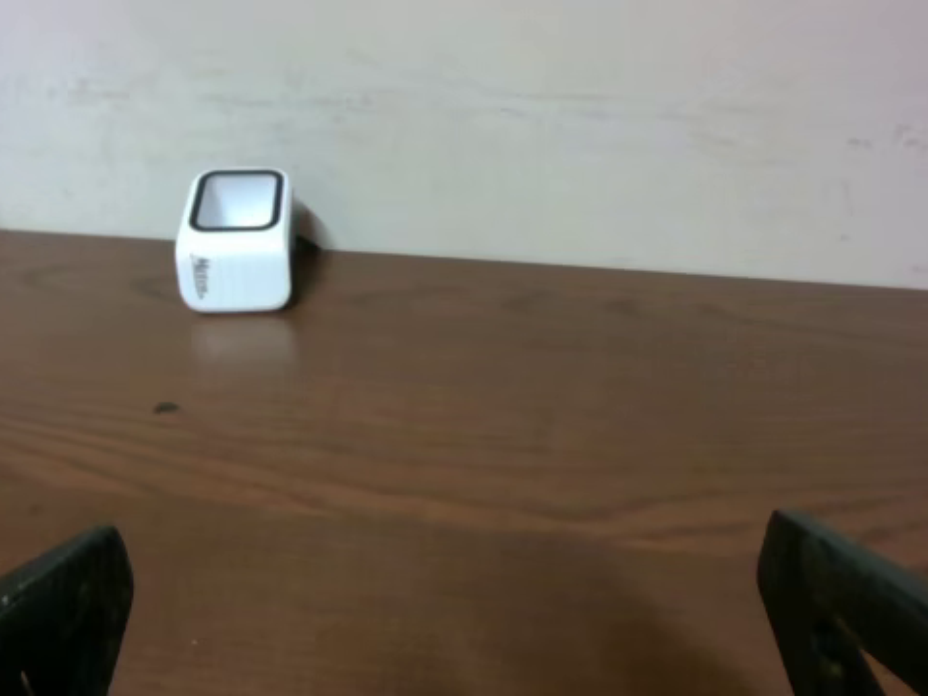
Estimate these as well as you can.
<question>With respect to the gripper, is the white barcode scanner @ (234, 238) located on the left or on the right? Answer in a sentence.</question>
<answer>Compared with the jaws, the white barcode scanner @ (234, 238) is off to the left.</answer>
<question>fingertips to the white barcode scanner @ (234, 238), forward component along the tool axis only? Report lengths in cm. Answer in a sentence.</question>
<answer>Depth-wise, along the approach, the white barcode scanner @ (234, 238) lies in front of the fingers by 39.6 centimetres.</answer>
